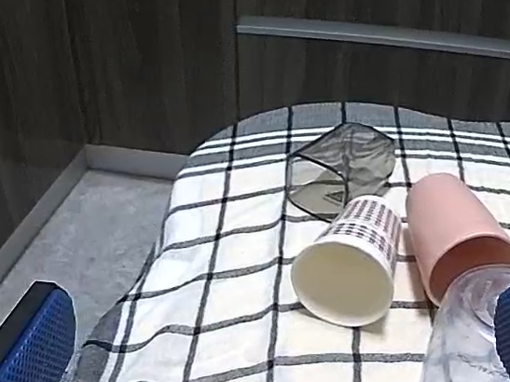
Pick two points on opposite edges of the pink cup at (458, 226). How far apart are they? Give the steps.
Physical size ≈ 6.4 cm
Opposite edges: (414, 250), (488, 210)
Apparent size = √((488 − 414)² + (250 − 210)²) = 84 px
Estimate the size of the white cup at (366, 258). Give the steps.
Physical size ≈ 9.5 cm
Opposite edges: (313, 313), (400, 224)
Apparent size = √((400 − 313)² + (313 − 224)²) = 124 px
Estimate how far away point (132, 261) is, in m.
1.149
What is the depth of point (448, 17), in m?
1.052
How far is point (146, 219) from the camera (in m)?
1.263
